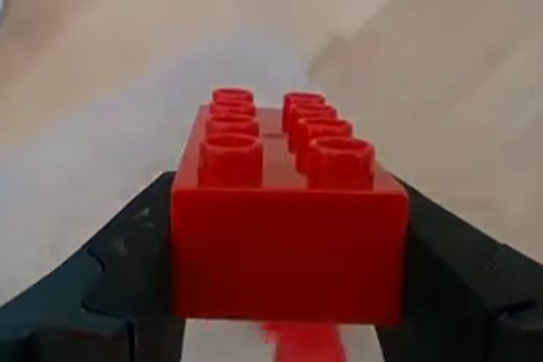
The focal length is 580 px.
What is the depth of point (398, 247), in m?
0.078
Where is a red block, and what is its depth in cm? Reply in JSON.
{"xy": [288, 217], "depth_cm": 8.1}
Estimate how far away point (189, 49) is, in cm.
25.7
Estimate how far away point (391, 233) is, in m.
0.079
